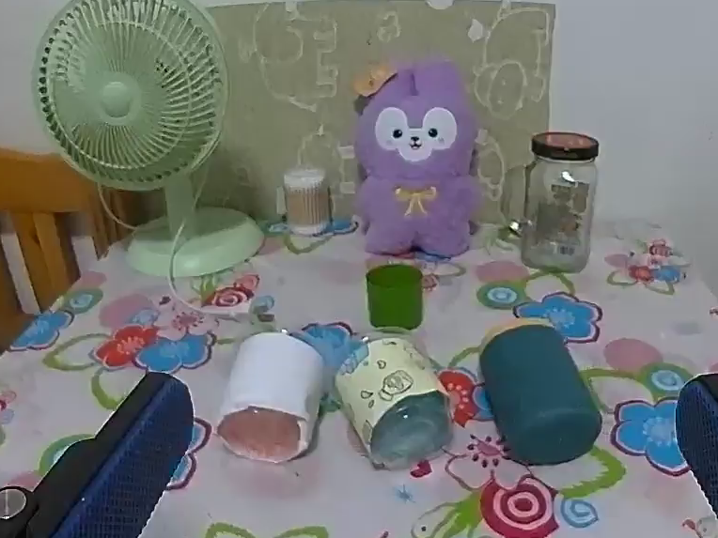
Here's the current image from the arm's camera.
[request] Which direction, right or left in the image, do you nudge the green fan to move it farther from the green cup?
[reply] left
[request] From the camera's view, which side of the purple plush should I push, right or left, to slide it toward the green fan?
[reply] right
[request] Scanning this photo from bottom to top, which of the purple plush or the green cup do you reach last?
[reply] the purple plush
[request] Reading the picture upward from its lower edge, which comes last, the green cup or the green fan?
[reply] the green fan
